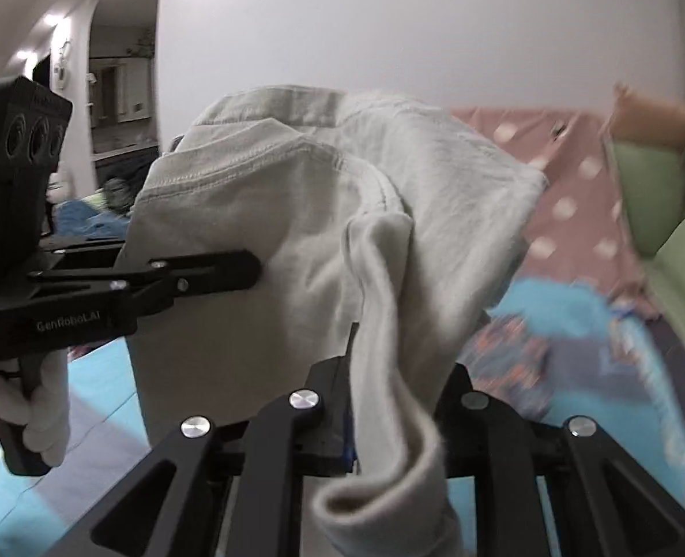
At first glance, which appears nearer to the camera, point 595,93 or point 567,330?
point 567,330

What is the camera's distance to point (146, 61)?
123.59 inches

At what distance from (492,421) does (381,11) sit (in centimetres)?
155.2

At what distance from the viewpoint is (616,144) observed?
35.52 inches

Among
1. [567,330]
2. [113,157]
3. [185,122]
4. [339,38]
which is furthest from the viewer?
[113,157]

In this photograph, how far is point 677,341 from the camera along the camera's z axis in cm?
47.3

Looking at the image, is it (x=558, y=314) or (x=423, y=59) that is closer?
(x=558, y=314)

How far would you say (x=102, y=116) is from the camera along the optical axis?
3.020 meters

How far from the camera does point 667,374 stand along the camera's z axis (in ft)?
1.317

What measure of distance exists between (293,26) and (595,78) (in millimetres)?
1322

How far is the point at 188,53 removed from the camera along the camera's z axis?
1597 millimetres

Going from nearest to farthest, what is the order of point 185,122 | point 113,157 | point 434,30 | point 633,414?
point 633,414 → point 434,30 → point 185,122 → point 113,157

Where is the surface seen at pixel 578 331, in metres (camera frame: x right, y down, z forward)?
(0.416, 0.107, 0.528)

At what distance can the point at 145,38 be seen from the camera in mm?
2973

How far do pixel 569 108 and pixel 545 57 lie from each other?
0.221 meters

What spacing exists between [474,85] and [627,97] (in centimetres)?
58.7

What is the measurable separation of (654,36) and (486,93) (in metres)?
0.844

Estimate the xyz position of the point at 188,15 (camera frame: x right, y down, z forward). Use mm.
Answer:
(-971, -1476, 1506)

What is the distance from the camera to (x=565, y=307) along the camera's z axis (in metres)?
0.602

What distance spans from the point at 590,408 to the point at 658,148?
1.127 metres

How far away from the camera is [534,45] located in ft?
3.199

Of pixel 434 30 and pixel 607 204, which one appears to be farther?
pixel 434 30

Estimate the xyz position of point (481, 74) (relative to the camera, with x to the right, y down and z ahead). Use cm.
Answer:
(51.1, -76.3, 109.4)
